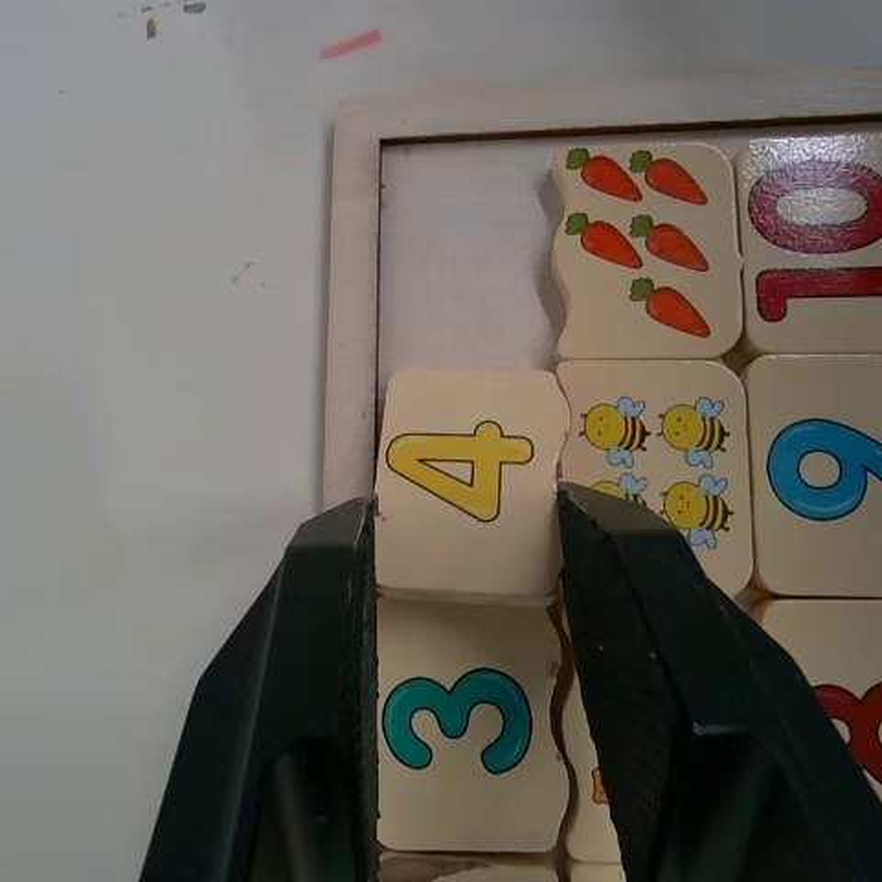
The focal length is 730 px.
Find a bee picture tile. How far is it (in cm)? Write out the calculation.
Position in the image: (851, 513)
Endpoints: (847, 358), (860, 594)
Size in pixels = sqrt((860 - 847)**2 + (594 - 358)**2) = 236 px
Actual size ~ 3.7 cm
Distance = focal length * actual size / size in pixels = 730 * 3.7 / 236 = 11.4 cm
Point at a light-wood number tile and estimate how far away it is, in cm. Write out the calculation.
Position in the image: (473, 440)
Endpoints: (463, 593), (476, 372)
Size in pixels = sqrt((476 - 463)**2 + (593 - 372)**2) = 221 px
Actual size ~ 3.4 cm
Distance = focal length * actual size / size in pixels = 730 * 3.4 / 221 = 11.2 cm
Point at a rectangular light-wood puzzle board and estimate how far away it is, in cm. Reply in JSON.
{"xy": [693, 302], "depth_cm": 11.8}
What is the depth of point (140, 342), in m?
0.14
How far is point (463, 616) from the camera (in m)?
0.11
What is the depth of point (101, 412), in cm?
13.3
